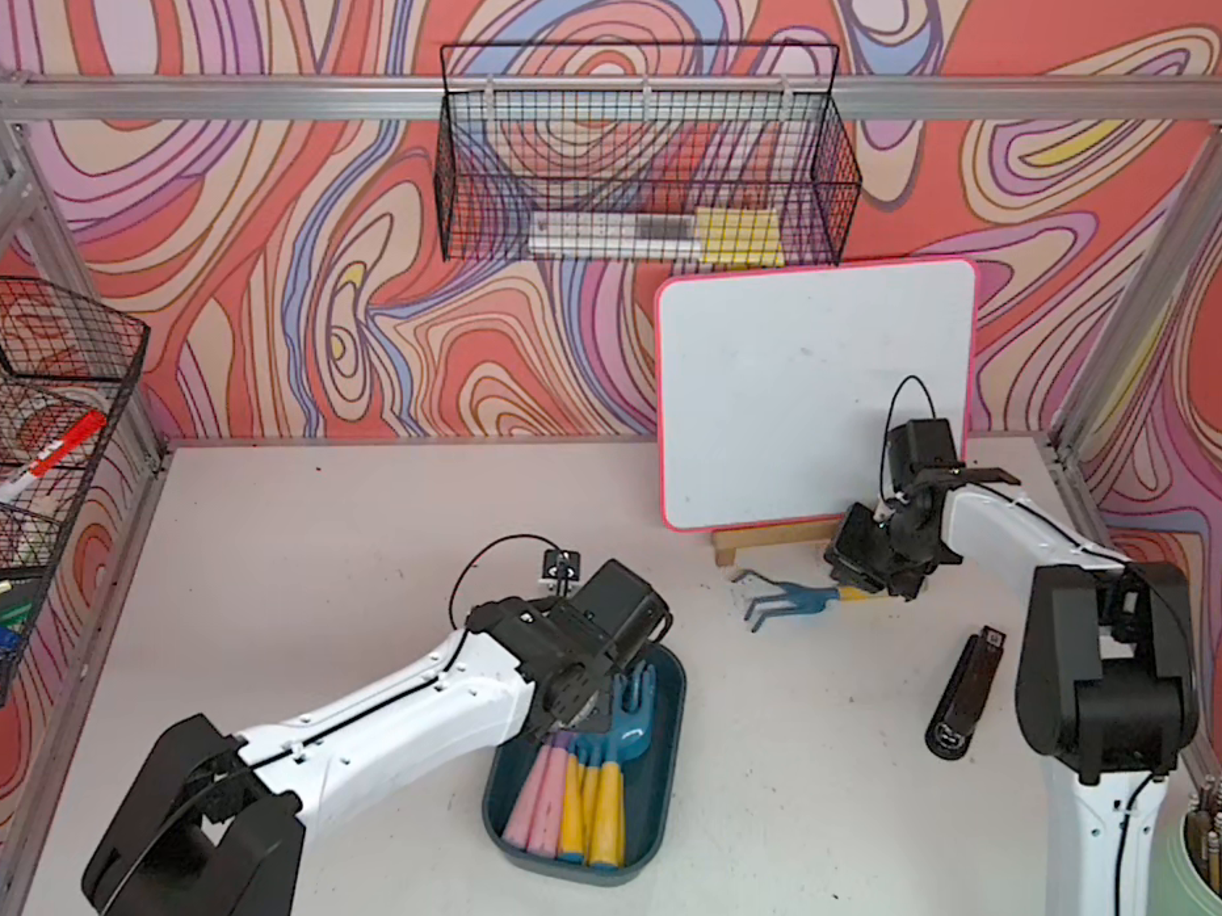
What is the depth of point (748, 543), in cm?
107.3
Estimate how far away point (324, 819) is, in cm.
47.3
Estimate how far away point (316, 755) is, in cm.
49.2
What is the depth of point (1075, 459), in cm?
127.3
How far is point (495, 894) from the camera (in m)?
0.868
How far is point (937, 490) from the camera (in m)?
0.820
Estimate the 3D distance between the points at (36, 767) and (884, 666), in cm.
89.5
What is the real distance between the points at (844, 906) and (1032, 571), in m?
0.387
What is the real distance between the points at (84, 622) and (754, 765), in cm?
76.8
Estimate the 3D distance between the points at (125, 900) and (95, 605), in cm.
74.0
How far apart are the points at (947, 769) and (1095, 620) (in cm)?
37.2
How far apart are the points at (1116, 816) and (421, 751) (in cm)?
45.3
